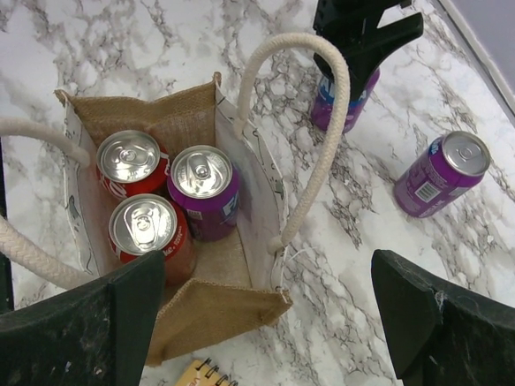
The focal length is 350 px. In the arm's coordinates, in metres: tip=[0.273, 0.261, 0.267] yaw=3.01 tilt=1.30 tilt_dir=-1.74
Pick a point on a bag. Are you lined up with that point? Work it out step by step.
Bag: pixel (177, 115)
Spot straight below the gripper: (248, 307)
Gap right in the image ≈ -0.070 m
Gap up in the image ≈ 0.165 m
Image right, in the arm's axes = (cos(yaw), sin(yaw)) = (cos(3.01), sin(3.01)) = (-0.991, 0.131)
Image up, in the arm's axes = (-sin(yaw), cos(yaw)) = (-0.131, -0.991)
Move = gap right · image right + gap up · image up = -0.070 · (-0.991, 0.131) + 0.165 · (-0.131, -0.991) = (0.048, -0.173) m
Goal = tip + move = (0.273, 0.261) + (0.048, -0.173) = (0.321, 0.088) m
Length of the move = √(0.048² + (-0.173)²) = 0.180 m
Lined up (within 0.02 m)? 0.180 ≥ 0.02, so no
